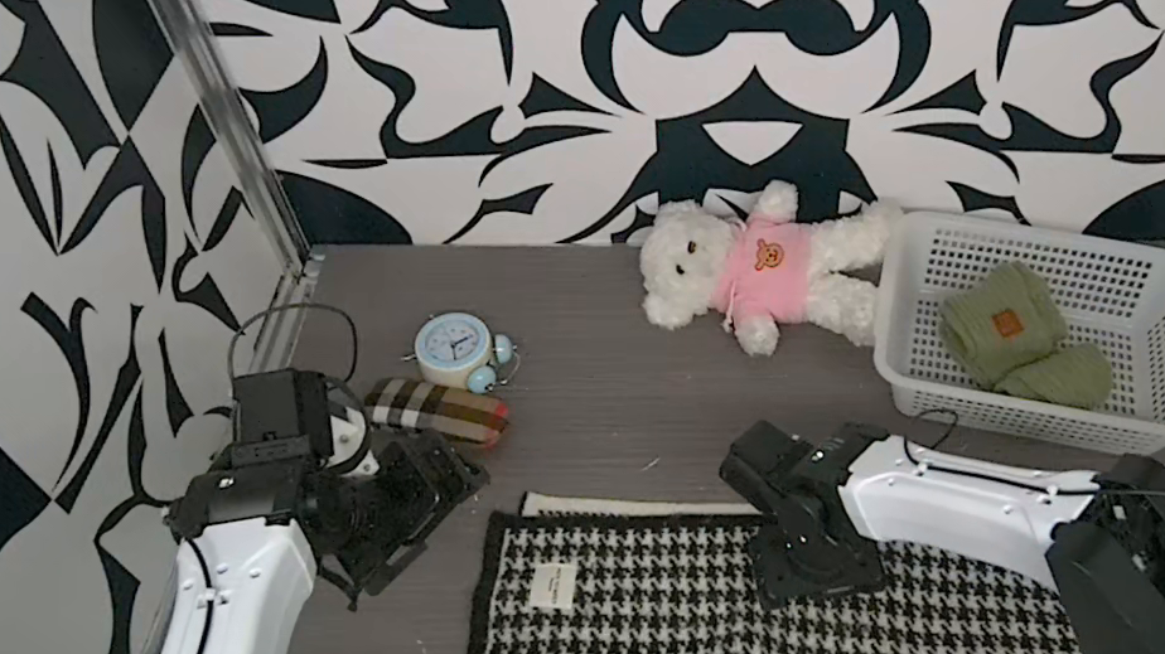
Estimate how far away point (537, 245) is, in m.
1.23
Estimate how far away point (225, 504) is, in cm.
55.9
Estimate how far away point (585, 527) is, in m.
0.96
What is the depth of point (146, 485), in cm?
95.3
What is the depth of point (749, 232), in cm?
112.2
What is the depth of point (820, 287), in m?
1.09
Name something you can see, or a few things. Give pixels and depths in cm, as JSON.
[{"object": "white plastic basket", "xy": [1096, 339], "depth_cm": 112.6}, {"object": "small blue alarm clock", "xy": [449, 347], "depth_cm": 106.5}, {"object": "white teddy bear pink shirt", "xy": [765, 267], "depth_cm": 109.3}]
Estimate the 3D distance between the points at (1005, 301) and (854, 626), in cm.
39.6
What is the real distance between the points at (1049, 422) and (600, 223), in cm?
60.0
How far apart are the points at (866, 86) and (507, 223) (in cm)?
48.3
